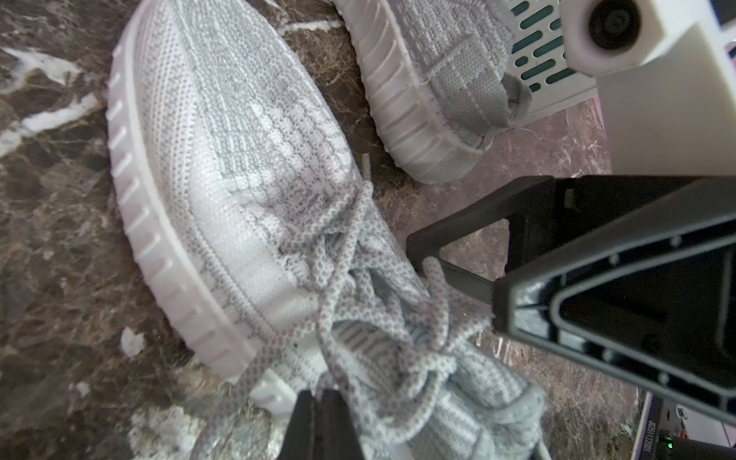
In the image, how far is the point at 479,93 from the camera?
17.0cm

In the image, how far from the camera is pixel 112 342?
0.346 feet

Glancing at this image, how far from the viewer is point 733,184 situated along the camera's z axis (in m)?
0.110

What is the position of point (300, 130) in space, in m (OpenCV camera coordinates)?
(-0.026, -0.036, 0.129)

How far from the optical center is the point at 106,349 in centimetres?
10.4

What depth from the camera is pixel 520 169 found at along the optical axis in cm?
33.4

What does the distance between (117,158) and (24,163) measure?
2.7 centimetres

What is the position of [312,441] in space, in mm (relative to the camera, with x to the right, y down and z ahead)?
(-12, 42, 75)

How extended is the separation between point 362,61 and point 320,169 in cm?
10.0

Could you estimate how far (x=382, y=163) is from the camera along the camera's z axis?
0.209 metres

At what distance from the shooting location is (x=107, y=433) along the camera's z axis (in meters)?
0.102

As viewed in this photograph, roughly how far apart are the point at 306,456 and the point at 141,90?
0.356 ft

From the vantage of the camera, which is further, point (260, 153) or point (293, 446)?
point (260, 153)

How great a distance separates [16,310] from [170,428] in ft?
0.196

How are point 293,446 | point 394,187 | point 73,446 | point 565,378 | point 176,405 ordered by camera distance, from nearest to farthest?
1. point 293,446
2. point 73,446
3. point 176,405
4. point 394,187
5. point 565,378

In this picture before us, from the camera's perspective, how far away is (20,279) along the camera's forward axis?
0.300 feet

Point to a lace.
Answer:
(322, 321)

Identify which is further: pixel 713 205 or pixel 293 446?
pixel 713 205
